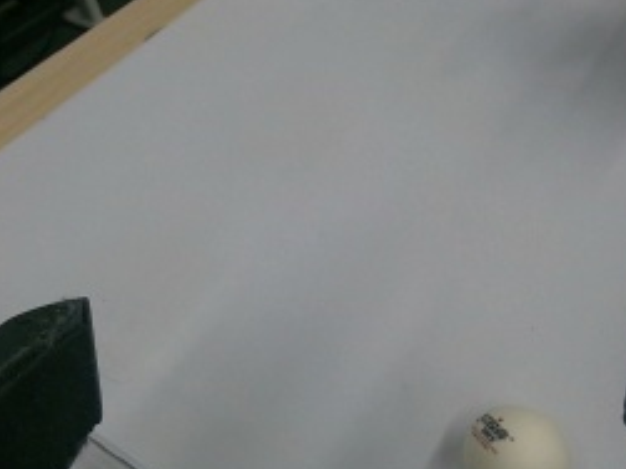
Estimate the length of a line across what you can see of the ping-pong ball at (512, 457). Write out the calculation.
True size ≈ 3.7 cm
Opposite edges: (465, 457), (567, 457)
Size in pixels = 567 - 465 = 102 px
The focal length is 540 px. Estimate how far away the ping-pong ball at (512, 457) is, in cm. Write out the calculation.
Distance from the camera = focal length × true size / size in pixels = 540 × 3.7 / 102 = 19.6 cm
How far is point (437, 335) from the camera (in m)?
0.272
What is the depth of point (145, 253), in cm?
31.7
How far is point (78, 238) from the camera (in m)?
0.328
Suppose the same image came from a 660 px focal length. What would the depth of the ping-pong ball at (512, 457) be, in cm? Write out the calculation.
Distance from the camera = focal length × true size / size in pixels = 660 × 3.7 / 102 = 23.9 cm
